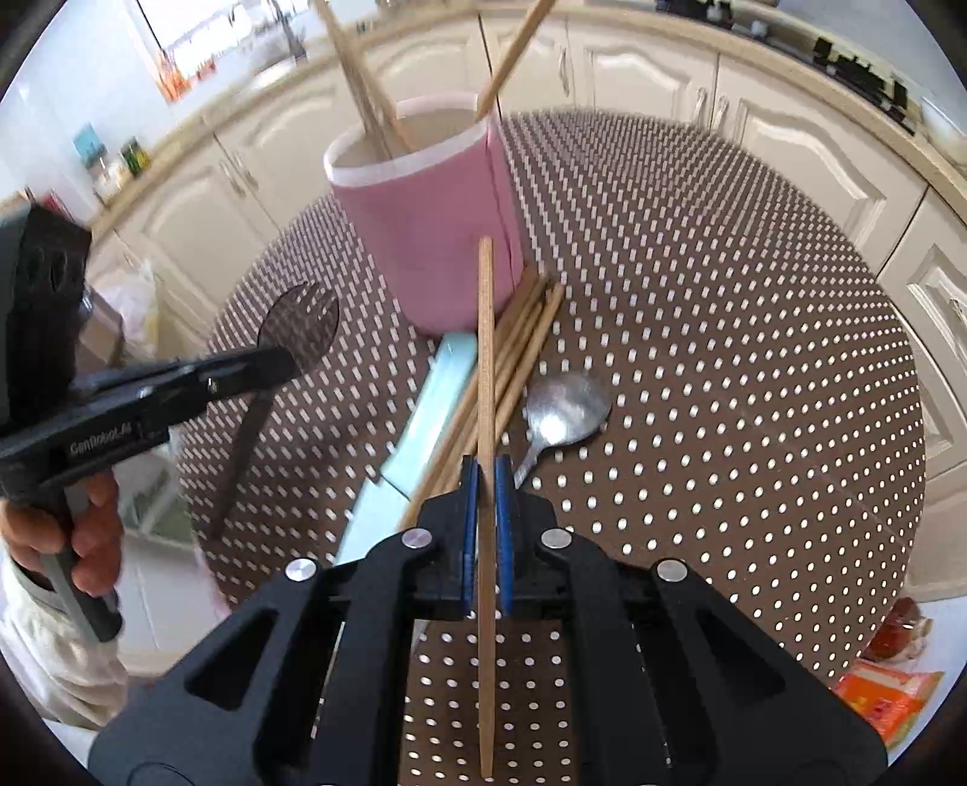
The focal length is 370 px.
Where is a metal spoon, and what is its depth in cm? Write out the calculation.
Position in the image: (565, 415)
Edges: (528, 387), (567, 446)
Span in the image = sqrt((567 - 528)^2 + (446 - 387)^2) = 71 px
Actual span ≈ 3.5 cm
Distance = focal length * actual span / span in the image = 370 * 3.5 / 71 = 18.2 cm
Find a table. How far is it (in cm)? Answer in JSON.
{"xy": [756, 315], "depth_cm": 17.8}
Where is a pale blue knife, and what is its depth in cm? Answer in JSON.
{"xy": [423, 418], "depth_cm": 18.8}
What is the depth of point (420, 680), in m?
0.13
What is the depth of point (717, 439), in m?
0.15
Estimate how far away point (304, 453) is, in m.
0.19
